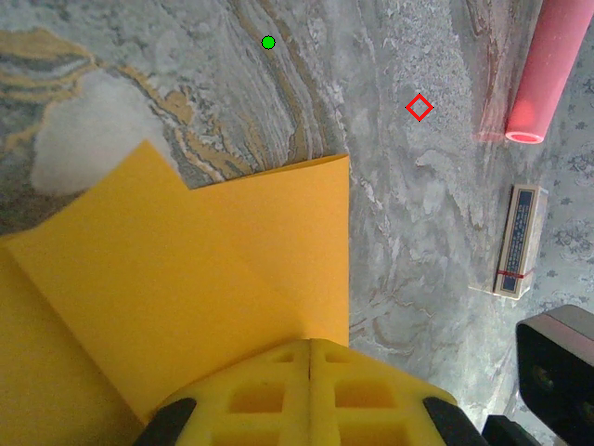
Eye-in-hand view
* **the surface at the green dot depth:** 2.9 in
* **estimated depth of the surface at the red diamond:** 5.1 in
